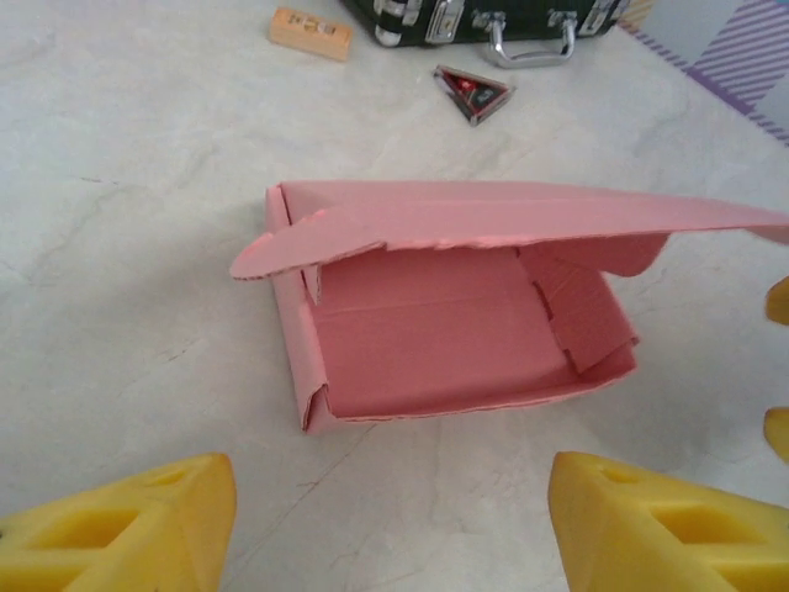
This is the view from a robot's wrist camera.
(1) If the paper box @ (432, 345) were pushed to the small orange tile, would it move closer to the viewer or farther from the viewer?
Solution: farther
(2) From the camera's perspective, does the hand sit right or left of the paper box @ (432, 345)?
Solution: left
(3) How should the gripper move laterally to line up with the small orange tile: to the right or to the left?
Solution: left
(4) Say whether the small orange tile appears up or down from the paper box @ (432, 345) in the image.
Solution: up
